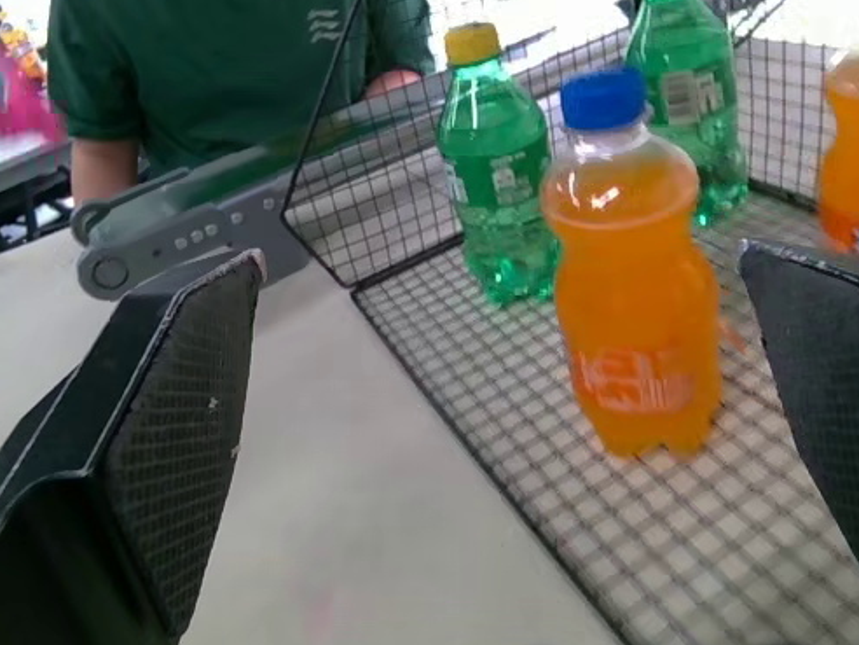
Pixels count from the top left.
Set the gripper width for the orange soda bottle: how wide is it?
0.055 meters
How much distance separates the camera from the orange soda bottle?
0.257 meters
